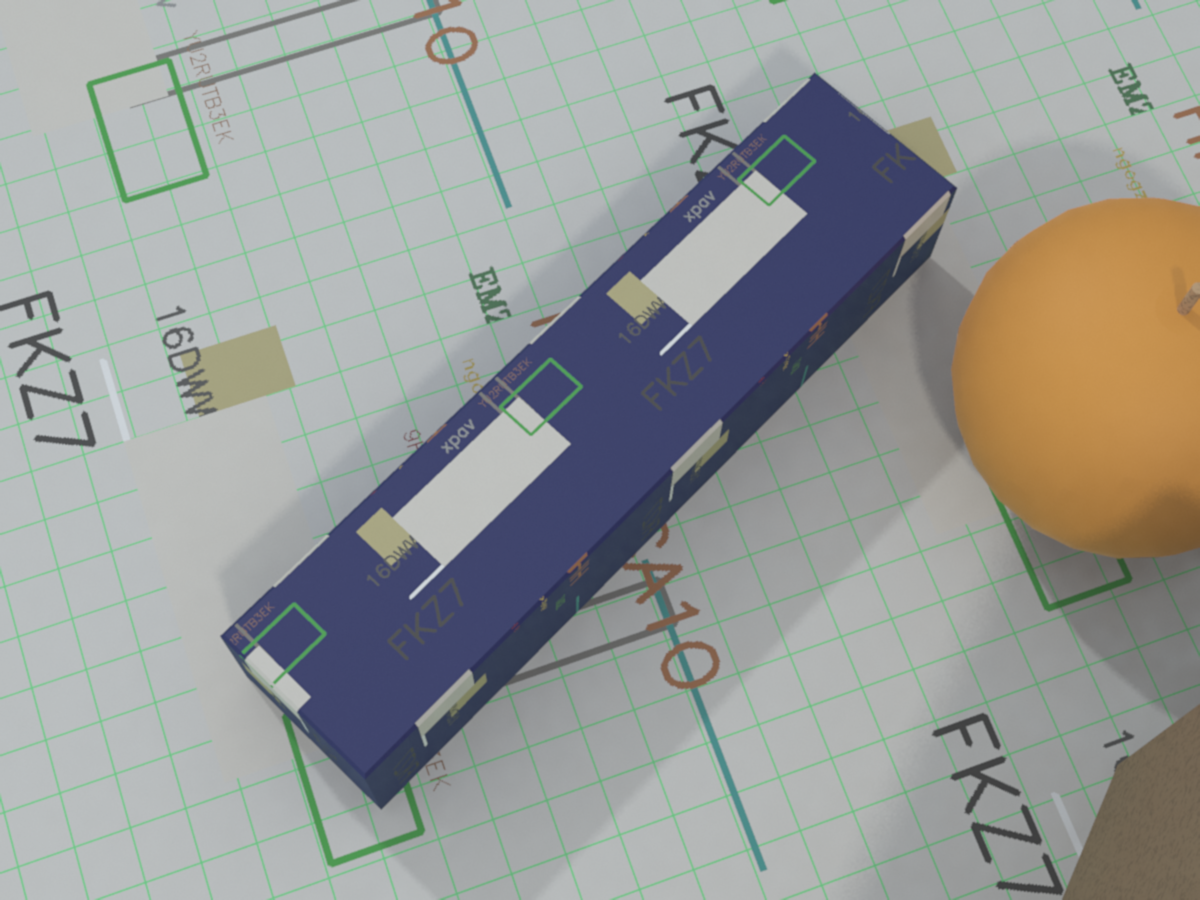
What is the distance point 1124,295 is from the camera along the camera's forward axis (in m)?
0.394

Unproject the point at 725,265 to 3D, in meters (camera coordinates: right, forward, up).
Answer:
(0.028, 0.433, 0.041)

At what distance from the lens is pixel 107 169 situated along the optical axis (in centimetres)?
48.0

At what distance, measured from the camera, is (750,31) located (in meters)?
0.496

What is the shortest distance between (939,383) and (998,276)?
5.1 centimetres

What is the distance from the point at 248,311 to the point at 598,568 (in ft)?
0.360

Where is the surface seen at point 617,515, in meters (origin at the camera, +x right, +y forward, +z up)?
(0.004, 0.413, -0.014)

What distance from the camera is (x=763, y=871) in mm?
424

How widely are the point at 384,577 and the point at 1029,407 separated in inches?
5.39

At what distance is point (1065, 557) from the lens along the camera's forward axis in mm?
449

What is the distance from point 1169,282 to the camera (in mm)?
394

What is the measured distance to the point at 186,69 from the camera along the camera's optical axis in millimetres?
490

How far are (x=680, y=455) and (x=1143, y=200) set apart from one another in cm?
11.2

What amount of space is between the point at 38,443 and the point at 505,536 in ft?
0.396

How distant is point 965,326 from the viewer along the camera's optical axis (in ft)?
1.388

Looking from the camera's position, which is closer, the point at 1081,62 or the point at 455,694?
the point at 455,694

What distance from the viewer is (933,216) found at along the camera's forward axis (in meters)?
0.443

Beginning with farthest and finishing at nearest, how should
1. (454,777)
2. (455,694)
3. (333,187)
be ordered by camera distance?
(333,187) > (454,777) > (455,694)

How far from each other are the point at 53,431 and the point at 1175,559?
0.260 m

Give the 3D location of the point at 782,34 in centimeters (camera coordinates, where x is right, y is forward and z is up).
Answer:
(4.6, 49.6, 10.5)

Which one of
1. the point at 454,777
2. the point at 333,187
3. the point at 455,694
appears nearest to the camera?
the point at 455,694

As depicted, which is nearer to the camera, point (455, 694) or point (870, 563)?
point (455, 694)

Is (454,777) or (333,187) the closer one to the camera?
(454,777)
